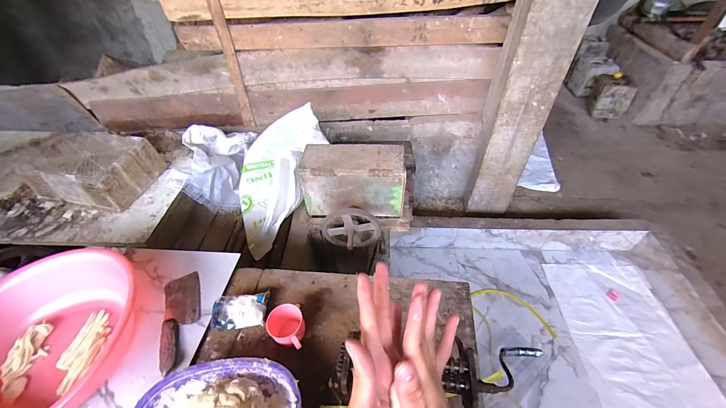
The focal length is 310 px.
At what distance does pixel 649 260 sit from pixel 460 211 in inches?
39.47

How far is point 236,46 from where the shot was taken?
1.51 m

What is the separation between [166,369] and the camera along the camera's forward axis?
24.92 inches

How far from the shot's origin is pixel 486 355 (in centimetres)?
144.4

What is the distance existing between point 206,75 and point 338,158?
105.3 centimetres

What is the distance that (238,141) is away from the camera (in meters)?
1.60

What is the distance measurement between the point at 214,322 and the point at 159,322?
0.13 metres

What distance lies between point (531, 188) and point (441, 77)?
116.5cm

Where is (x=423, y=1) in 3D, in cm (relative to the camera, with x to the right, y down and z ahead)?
(27.2, -90.8, 137.2)

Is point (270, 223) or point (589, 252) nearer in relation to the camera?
point (270, 223)

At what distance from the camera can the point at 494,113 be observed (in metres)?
1.53

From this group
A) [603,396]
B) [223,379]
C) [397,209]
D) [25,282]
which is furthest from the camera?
[603,396]

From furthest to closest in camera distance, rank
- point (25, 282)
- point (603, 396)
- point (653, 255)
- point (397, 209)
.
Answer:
point (653, 255) > point (603, 396) > point (397, 209) > point (25, 282)

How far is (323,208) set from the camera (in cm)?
113.2

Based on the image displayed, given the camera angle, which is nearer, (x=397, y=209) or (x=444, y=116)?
(x=397, y=209)

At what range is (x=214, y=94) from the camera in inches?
65.82

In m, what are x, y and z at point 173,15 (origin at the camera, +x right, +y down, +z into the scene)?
(-0.871, -0.869, 1.409)

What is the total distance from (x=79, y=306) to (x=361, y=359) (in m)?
0.86

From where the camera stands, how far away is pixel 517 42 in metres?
1.31

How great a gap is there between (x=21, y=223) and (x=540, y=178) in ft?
9.61

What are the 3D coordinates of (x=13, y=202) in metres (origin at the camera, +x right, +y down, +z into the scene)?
(-1.596, -0.006, 1.400)

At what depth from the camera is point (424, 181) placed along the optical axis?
6.705ft

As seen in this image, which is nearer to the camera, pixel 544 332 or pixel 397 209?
pixel 397 209
